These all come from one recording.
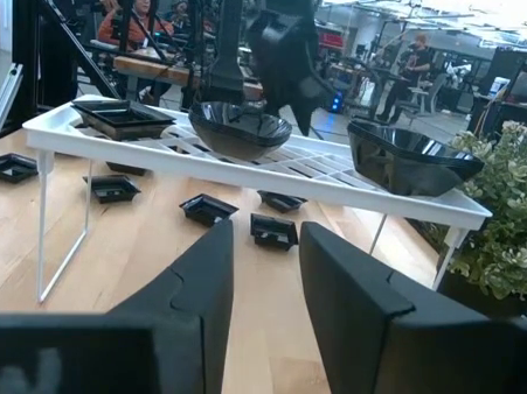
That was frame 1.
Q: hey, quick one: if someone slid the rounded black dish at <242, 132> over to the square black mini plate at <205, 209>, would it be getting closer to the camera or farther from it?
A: farther
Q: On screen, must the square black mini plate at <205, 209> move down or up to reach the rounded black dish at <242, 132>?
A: up
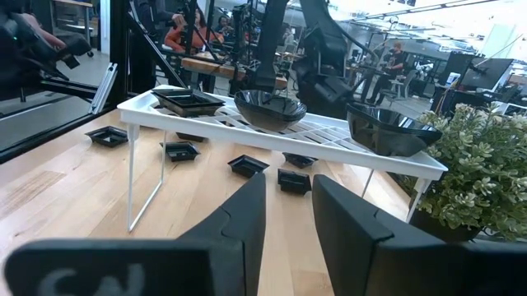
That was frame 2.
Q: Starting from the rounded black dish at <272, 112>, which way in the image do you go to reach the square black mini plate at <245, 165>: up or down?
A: down
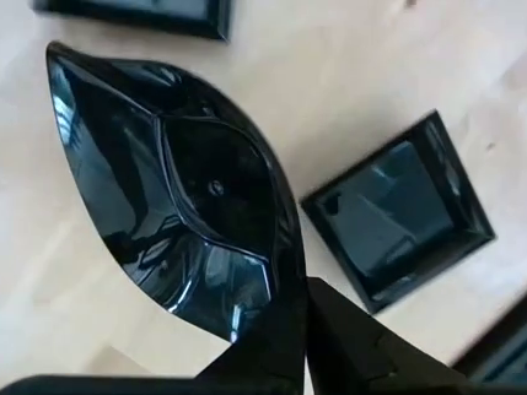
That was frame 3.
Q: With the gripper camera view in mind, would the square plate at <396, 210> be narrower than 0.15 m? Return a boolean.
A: true
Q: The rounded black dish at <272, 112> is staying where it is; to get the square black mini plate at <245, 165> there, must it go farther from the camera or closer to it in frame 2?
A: closer
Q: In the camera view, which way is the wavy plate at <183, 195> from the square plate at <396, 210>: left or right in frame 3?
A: left
